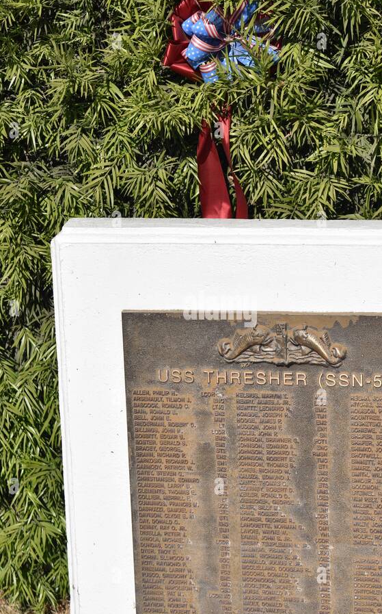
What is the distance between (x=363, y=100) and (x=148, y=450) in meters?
1.95

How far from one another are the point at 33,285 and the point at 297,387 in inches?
71.3

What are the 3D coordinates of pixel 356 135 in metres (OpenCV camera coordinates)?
(0.81, -0.84, 5.28)

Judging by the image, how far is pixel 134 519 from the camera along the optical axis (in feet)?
15.7

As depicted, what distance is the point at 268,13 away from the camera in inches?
206

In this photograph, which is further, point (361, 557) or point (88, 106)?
point (88, 106)

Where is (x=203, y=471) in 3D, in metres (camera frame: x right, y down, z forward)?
(0.06, 0.72, 4.69)

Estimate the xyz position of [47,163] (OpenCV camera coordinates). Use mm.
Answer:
(-752, -748, 5708)

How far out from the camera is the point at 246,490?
4668mm

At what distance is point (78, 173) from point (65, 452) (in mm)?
1557

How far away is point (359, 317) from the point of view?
441cm

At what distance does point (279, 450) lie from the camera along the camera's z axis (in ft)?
15.1

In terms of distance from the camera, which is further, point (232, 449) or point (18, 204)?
point (18, 204)

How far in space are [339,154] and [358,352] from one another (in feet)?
3.86

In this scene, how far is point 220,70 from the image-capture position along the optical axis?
17.2 ft

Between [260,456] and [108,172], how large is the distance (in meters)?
1.71

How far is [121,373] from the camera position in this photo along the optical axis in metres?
4.68

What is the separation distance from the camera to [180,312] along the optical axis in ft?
15.0

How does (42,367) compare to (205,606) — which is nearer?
(205,606)

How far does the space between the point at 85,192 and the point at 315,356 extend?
1681 mm

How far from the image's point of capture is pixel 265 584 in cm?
473
